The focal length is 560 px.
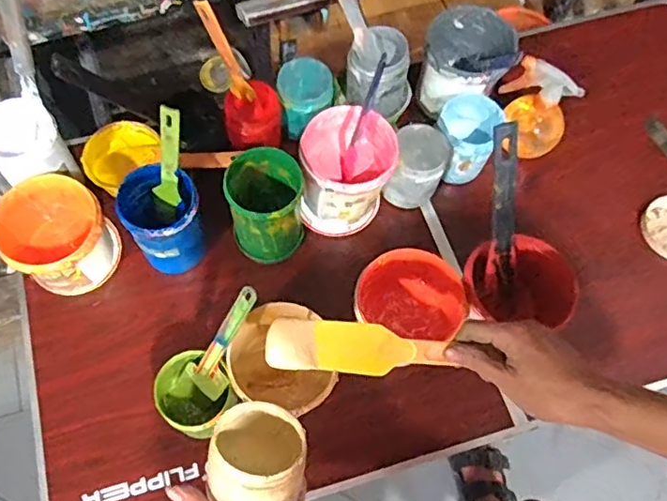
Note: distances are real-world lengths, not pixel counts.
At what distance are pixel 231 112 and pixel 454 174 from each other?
0.34 m

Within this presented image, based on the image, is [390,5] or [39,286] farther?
[390,5]

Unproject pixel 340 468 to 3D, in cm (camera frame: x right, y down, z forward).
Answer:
(0.7, 28.9, 74.0)

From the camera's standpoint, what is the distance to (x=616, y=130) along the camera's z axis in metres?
0.95

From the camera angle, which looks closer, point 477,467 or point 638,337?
point 638,337

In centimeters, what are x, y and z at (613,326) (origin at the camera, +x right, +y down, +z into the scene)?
(37.8, 10.3, 79.8)

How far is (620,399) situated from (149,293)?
1.902 ft

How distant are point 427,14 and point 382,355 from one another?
143.6 centimetres

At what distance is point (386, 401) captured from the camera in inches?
30.29

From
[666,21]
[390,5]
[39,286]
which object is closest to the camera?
[39,286]

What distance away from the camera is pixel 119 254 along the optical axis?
30.92 inches

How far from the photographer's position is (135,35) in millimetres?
1595

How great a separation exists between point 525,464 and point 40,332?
1.10 m

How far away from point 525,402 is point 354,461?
32.2 cm

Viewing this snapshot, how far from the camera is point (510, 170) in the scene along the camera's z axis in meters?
0.63

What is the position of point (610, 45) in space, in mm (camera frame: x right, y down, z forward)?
(482, -360, 1028)

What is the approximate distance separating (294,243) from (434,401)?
0.28 m

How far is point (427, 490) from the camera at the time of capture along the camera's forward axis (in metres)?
1.35

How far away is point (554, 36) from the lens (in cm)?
104.4

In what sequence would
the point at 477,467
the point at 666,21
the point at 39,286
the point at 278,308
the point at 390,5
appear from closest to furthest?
the point at 278,308 < the point at 39,286 < the point at 666,21 < the point at 477,467 < the point at 390,5

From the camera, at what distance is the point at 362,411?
2.520 feet

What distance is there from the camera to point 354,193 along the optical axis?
0.72 m

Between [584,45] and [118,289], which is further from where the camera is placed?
[584,45]
